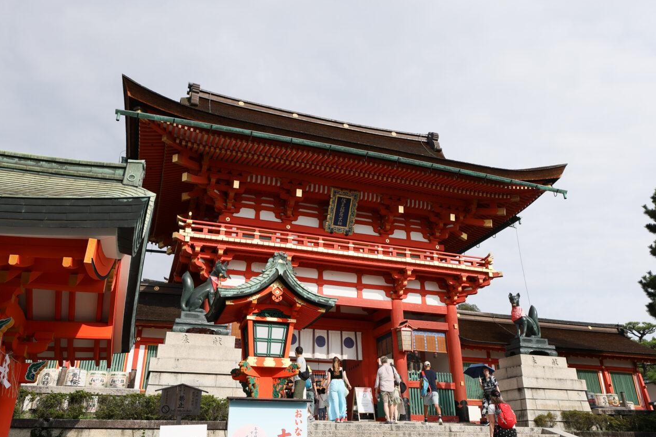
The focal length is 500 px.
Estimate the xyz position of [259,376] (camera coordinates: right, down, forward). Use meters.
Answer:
(-1.07, 2.49, 7.88)

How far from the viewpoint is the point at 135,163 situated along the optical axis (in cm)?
617

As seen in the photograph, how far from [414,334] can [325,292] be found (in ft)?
11.2

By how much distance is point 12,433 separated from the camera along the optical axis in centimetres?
832

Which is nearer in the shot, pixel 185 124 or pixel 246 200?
pixel 185 124

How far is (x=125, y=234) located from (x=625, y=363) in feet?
81.8

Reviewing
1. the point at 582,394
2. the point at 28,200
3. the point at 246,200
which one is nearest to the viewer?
the point at 28,200

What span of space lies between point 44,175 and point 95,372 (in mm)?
10583

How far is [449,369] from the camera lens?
1808cm

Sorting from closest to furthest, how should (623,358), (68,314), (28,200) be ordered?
1. (28,200)
2. (68,314)
3. (623,358)

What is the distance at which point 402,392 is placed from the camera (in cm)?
1512

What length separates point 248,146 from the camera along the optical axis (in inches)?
640

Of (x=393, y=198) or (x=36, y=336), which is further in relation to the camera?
(x=393, y=198)

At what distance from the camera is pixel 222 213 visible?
17.3 meters

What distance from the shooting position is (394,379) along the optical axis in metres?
12.6

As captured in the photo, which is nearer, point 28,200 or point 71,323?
point 28,200

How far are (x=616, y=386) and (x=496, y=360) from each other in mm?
6054

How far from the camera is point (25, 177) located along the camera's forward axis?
600 cm

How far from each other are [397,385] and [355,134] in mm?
13819

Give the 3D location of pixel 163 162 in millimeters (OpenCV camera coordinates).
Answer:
(-5668, -1944, 17072)

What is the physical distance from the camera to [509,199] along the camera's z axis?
20.0 m

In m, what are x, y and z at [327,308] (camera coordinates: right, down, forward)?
(-0.01, 1.54, 8.56)

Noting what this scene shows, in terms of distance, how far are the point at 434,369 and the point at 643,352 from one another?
10394 millimetres
